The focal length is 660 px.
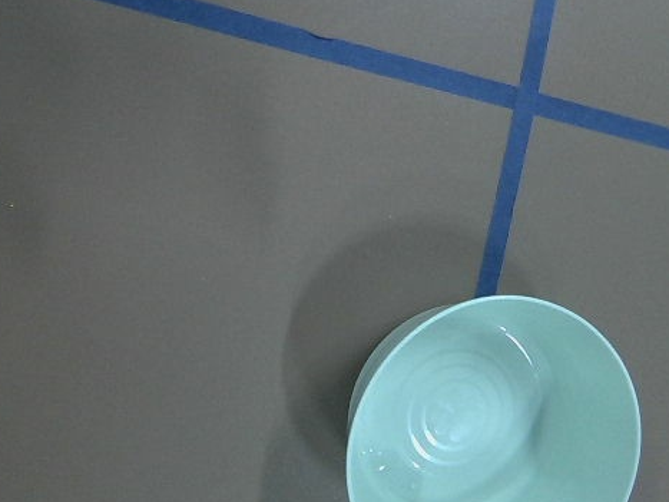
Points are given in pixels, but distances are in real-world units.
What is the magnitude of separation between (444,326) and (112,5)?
18.1cm

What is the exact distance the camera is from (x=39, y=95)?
24.8 centimetres

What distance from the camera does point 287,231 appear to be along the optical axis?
0.892ft

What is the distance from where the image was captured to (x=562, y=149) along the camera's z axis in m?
0.29

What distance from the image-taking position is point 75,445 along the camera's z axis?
0.863ft

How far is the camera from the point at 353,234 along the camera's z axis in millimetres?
277

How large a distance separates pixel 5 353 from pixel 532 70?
24.4 centimetres

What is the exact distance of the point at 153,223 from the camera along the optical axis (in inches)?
10.27

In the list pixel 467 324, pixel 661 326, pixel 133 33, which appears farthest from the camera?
pixel 661 326

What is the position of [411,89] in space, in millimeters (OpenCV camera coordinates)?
(33, -68, 277)

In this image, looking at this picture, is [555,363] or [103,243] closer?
[103,243]

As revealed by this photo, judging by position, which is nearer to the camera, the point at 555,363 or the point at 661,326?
the point at 555,363

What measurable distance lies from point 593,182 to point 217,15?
179 millimetres

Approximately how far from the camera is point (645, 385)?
12.30 inches

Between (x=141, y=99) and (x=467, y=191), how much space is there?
0.458 ft

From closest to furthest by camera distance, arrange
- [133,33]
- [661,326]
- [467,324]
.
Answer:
[133,33], [467,324], [661,326]

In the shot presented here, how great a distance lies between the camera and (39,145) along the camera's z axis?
25.0 cm

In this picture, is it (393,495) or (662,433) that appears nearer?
(393,495)

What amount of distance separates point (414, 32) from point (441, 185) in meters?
0.07

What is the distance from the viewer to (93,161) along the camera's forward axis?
254 mm

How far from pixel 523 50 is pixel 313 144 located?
0.335 feet

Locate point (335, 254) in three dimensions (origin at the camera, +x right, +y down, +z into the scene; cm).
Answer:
(0.1, 0.1, 27.7)

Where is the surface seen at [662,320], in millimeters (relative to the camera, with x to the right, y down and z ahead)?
(154, 33, 312)
